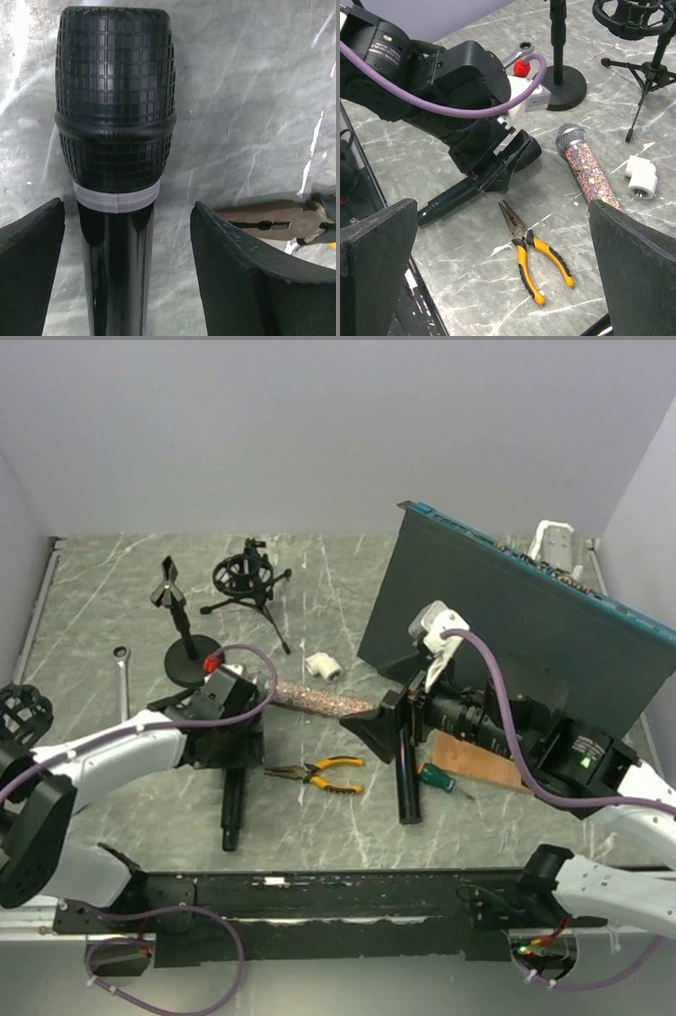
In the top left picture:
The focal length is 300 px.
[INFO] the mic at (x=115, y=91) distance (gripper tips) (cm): 6.8
